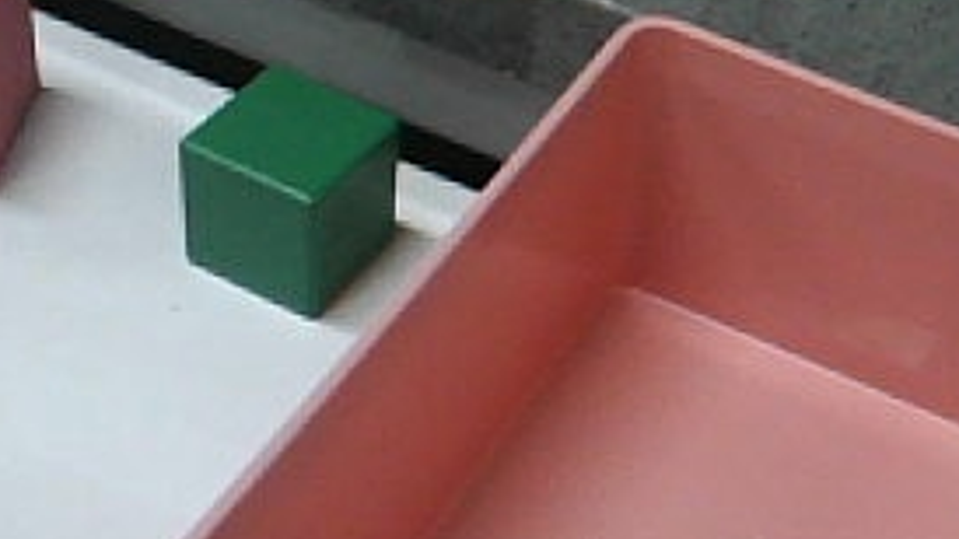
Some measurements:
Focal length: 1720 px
Query: Width across the green cube seen at (292,166), please. In cm, please. Just the number.
Result: 7.3
Query: How much distance separates the camera from the green cube seen at (292,166) in cm? Just the number.
Result: 51.0
